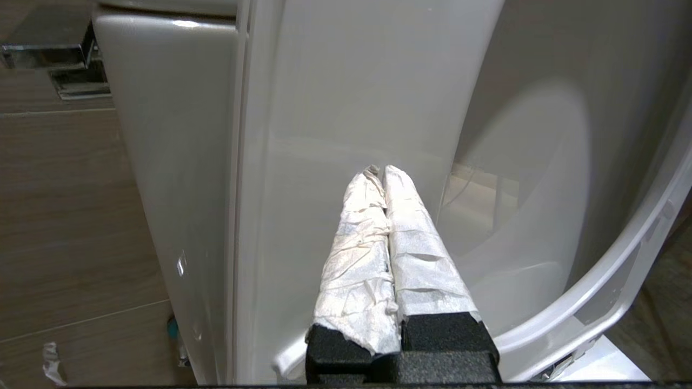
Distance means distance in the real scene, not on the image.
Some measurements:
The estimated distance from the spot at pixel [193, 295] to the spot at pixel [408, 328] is 123mm.
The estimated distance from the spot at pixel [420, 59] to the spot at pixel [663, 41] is 196mm.
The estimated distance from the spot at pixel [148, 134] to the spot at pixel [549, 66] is 221mm.
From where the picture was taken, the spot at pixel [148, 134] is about 128mm away.
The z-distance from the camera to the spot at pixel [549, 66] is 212mm.
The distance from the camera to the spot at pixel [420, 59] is 120mm.
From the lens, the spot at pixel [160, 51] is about 112mm away.
